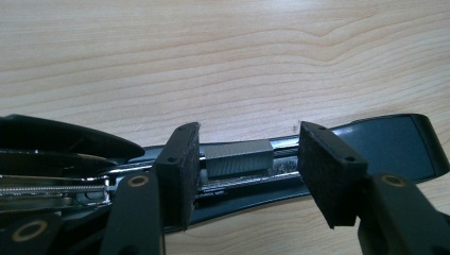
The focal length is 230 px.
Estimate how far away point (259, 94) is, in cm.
17.8
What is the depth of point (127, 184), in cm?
6.7
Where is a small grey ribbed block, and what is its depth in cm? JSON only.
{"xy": [237, 158], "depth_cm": 11.5}
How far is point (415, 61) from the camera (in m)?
0.198
